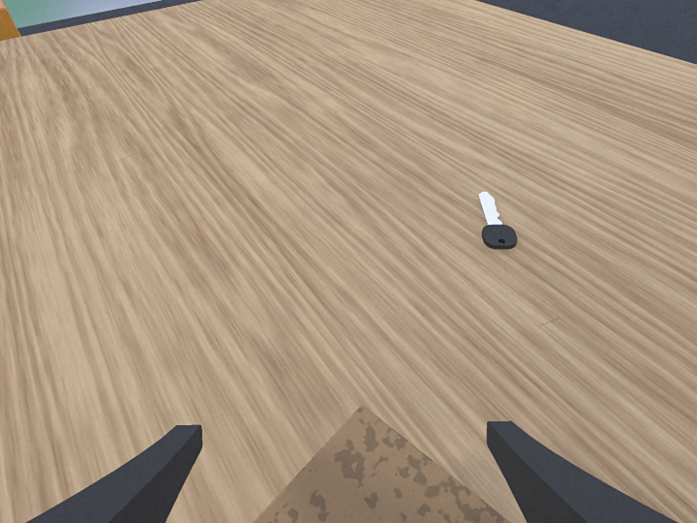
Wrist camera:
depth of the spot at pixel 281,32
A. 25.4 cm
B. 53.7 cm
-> B.
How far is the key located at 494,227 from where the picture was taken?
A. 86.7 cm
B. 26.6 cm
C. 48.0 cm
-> B.
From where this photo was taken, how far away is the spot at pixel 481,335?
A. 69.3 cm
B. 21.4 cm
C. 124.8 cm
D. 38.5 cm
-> B.
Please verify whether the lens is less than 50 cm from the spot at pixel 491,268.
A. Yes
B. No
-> A.
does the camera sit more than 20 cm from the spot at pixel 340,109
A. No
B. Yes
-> B.
